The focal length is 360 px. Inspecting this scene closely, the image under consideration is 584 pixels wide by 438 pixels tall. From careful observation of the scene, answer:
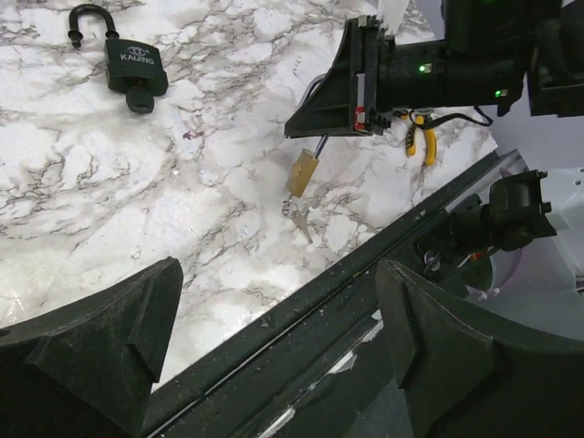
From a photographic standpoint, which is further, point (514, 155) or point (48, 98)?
point (514, 155)

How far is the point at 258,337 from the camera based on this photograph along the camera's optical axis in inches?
14.69

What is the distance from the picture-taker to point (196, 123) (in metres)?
0.401

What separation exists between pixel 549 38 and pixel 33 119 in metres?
0.422

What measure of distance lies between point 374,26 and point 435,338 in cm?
28.7

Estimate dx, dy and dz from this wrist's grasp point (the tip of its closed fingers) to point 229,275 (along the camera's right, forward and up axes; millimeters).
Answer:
(-61, 223, -35)

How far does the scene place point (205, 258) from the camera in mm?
364

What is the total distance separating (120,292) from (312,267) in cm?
33.1

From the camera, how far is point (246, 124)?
1.421 ft

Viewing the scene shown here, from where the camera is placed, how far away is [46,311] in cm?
28.8

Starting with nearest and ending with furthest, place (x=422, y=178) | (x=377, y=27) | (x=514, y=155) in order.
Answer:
(x=377, y=27)
(x=422, y=178)
(x=514, y=155)

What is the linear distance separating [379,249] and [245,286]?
0.201 m

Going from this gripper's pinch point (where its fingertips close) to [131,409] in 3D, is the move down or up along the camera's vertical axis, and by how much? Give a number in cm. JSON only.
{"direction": "down", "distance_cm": 3.5}

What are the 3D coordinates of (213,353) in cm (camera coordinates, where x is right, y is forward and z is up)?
(-7.9, 34.7, -12.7)

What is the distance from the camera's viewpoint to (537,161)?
2.334 feet

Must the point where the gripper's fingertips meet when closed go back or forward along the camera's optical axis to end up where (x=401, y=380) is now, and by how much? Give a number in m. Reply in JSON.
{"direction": "back", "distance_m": 0.034}

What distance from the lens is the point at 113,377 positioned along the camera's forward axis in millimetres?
92

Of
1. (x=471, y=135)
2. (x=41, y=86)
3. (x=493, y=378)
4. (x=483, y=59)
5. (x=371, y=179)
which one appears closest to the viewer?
(x=493, y=378)

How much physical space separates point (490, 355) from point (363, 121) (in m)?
0.277

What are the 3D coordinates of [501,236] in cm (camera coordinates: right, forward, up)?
(27.2, 46.8, -1.8)

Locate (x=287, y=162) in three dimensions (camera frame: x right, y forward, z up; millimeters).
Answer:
(-9, 448, 76)

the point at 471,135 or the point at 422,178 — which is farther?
the point at 471,135

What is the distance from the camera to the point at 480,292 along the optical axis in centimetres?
55.0

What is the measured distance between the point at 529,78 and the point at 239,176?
284mm

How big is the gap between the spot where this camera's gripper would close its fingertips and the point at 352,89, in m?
0.225

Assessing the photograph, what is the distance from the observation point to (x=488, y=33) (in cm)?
24.8

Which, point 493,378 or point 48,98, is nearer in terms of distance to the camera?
point 493,378
